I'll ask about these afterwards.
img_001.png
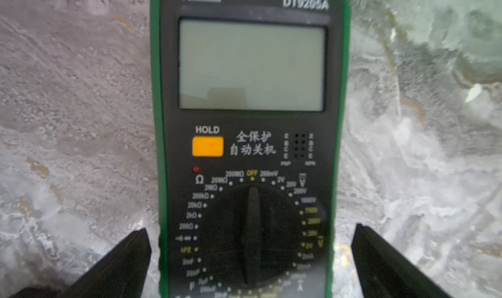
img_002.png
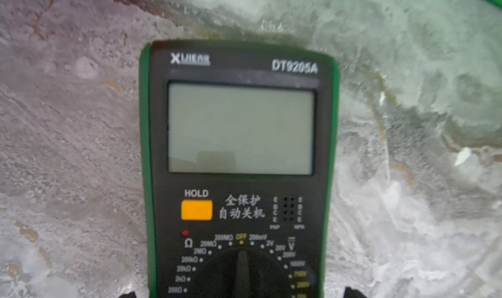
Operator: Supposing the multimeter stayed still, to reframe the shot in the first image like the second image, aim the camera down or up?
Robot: up
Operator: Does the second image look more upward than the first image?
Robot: yes
